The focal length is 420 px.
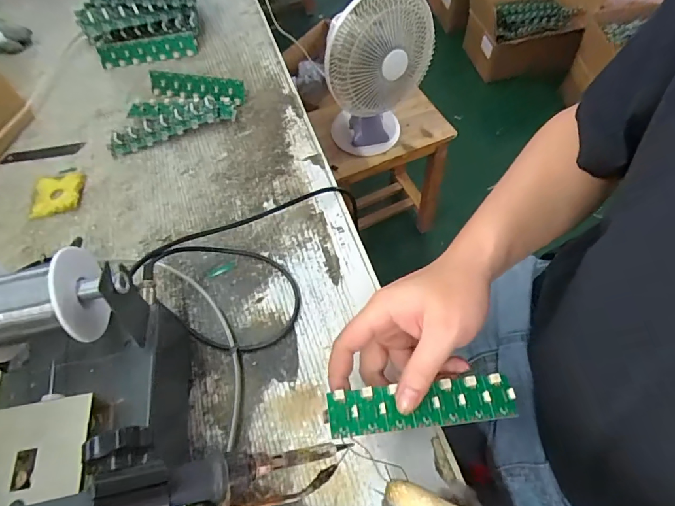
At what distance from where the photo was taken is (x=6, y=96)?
52.6cm

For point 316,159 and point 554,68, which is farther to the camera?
point 554,68

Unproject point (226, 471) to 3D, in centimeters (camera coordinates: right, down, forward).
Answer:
(-5.5, 10.8, 20.6)

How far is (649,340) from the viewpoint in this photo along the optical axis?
25.9 centimetres

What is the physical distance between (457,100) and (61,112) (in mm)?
1141

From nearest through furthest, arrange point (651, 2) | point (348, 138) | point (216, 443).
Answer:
point (216, 443) → point (348, 138) → point (651, 2)

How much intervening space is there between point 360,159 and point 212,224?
50.2 cm

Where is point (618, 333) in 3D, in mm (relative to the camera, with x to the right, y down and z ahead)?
(190, 54, 281)

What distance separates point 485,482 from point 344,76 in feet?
2.01

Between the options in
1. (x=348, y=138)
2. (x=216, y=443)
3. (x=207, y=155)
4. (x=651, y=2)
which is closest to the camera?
(x=216, y=443)

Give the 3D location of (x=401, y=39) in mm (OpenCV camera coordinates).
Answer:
(108, -360, 700)

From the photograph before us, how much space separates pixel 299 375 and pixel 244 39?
0.48 meters

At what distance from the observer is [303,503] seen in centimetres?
30.4

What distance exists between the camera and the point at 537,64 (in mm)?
1335

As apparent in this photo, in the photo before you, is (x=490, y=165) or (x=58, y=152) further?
(x=490, y=165)

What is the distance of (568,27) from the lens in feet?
4.30

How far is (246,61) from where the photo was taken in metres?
0.57

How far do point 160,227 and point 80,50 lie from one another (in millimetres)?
364

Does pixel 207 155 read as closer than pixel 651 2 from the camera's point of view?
Yes

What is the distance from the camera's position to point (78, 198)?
0.47 meters

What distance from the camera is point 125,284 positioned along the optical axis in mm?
283

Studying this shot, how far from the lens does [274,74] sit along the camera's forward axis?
55.6 centimetres

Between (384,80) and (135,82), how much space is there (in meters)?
0.39
